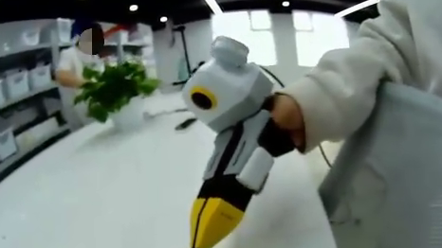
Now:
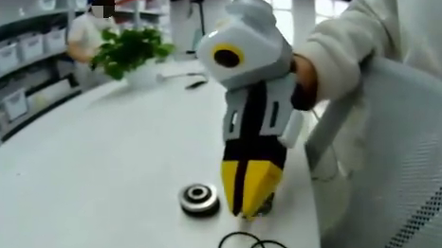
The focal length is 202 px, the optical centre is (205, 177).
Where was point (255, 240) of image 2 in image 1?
out of view
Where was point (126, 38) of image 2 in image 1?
[108, 75]
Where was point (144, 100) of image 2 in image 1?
[132, 146]
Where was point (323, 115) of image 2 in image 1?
[339, 157]
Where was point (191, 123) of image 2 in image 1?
[186, 177]
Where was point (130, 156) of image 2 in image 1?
[121, 228]
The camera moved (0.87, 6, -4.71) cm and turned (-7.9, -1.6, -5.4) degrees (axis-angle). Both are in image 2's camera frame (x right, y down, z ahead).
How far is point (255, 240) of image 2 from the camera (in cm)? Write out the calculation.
In image 1: out of view, so can't triangulate
Depth by eye ≈ 18.3 cm
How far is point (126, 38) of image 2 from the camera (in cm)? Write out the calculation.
In image 1: (108, 75)
Lens distortion: too large to triangulate
Depth by eye ≈ 62.4 cm
